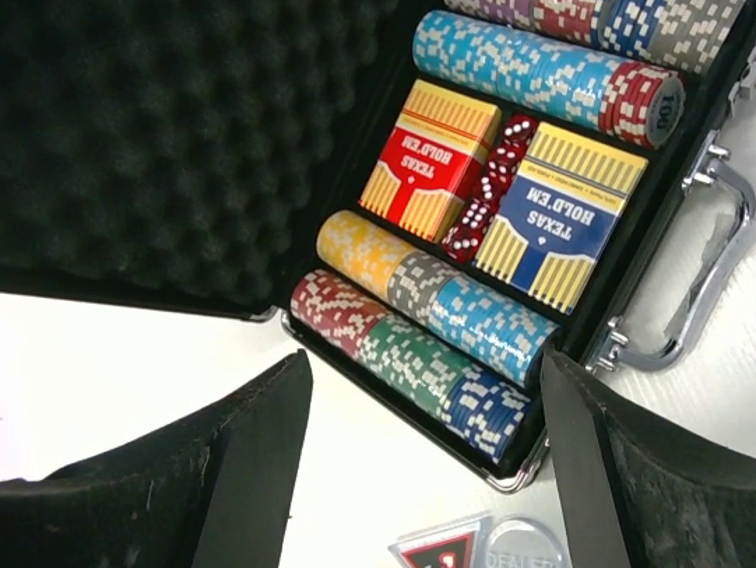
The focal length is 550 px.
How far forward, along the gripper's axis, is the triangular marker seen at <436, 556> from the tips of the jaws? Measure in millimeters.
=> around 12 millimeters
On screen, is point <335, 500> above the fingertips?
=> no
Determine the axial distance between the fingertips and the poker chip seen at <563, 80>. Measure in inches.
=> around 7.7 inches
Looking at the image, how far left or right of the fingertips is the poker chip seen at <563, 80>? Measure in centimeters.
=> right by 7.0 centimeters
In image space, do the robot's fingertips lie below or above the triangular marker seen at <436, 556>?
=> above
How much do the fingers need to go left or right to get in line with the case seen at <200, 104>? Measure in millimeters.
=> left by 125 millimeters
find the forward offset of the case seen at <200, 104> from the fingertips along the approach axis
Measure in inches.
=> around 7.3 inches
